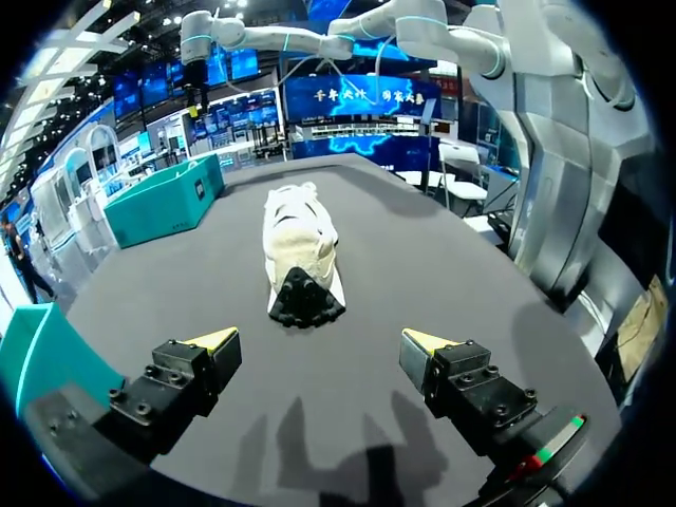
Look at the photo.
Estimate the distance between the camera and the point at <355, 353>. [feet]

0.7

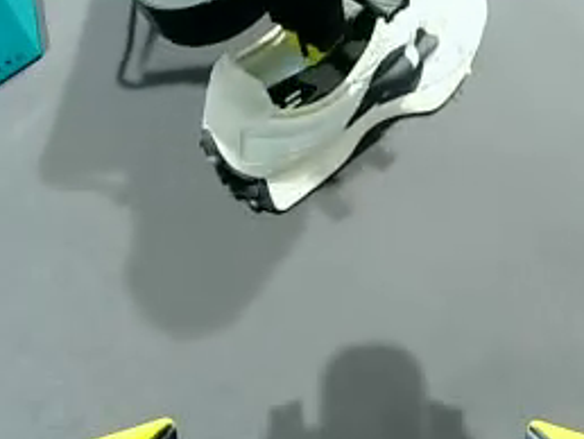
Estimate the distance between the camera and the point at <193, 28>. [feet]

0.6

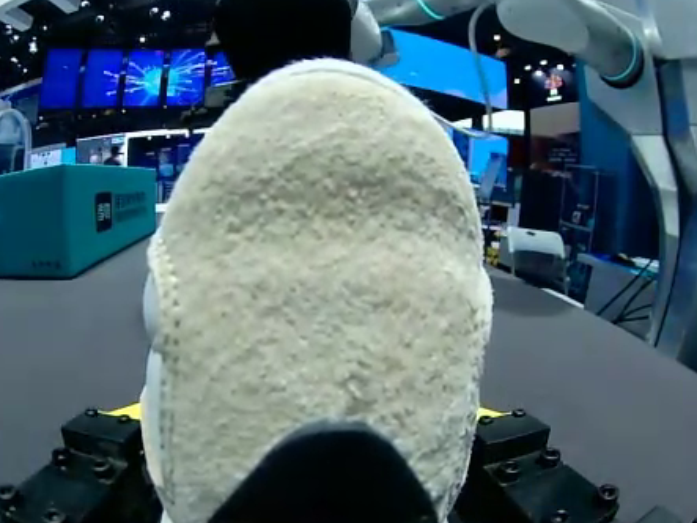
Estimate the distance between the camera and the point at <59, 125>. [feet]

12.4

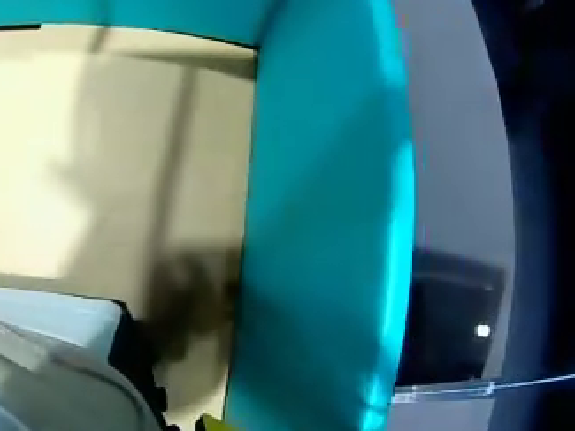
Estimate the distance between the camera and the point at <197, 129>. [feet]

0.7

